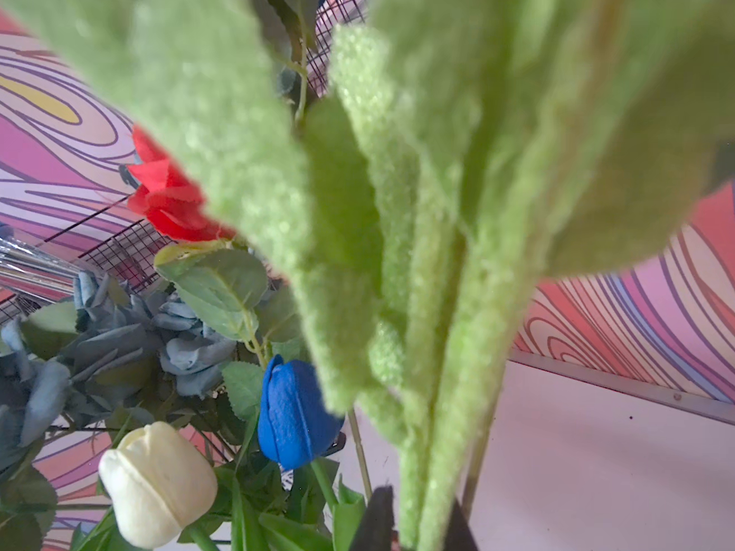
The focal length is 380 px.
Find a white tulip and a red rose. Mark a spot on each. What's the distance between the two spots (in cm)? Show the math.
White tulip: at (159, 480), depth ~ 14.9 cm
Red rose: at (166, 198), depth ~ 15.6 cm
Difference across the image ~ 10.6 cm
Depth difference = 15.6 - 14.9 = 0.7 cm
Straight-line distance = sqrt(difference across the image**2 + depth difference**2) = sqrt(10.6**2 + 0.7**2) = 10.6 cm
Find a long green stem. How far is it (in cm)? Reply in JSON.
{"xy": [207, 545], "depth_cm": 17.0}
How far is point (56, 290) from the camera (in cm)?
46.9
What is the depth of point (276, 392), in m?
0.16
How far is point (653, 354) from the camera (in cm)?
42.7
